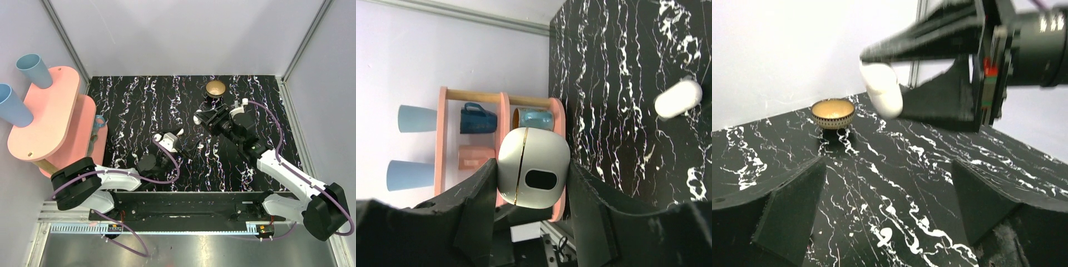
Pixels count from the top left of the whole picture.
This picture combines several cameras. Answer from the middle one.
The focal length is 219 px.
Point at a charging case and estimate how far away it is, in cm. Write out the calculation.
Location: (534, 175)
Endpoints: (524, 206), (539, 129)
Apparent size = √((539 − 524)² + (206 − 129)²) = 78 px
Physical size ≈ 5.0 cm
Depth = focal length × physical size / apparent size = 219 × 5.0 / 78 = 14.0 cm
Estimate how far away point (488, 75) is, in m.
0.78
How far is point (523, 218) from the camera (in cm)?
24.2
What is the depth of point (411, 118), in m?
0.59
